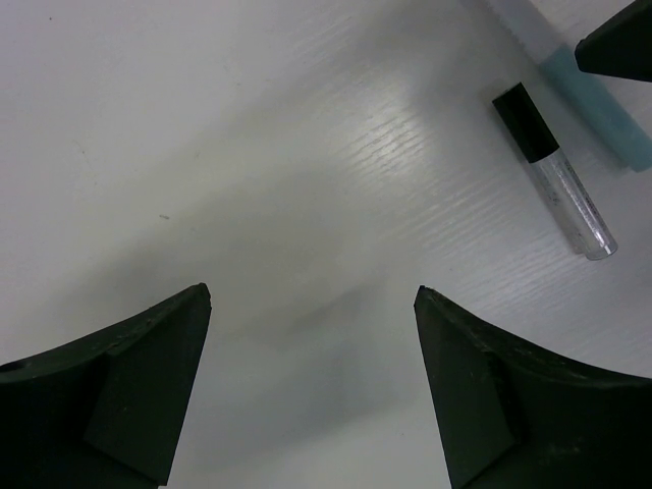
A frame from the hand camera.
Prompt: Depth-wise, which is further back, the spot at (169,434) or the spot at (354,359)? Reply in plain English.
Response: The spot at (354,359) lies farther out.

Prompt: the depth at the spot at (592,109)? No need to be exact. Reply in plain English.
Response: The camera is 7 inches from the spot at (592,109).

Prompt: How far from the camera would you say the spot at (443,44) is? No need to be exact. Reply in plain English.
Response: The camera is 7 inches from the spot at (443,44).

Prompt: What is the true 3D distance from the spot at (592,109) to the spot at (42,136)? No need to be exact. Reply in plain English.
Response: My estimate is 10 inches.

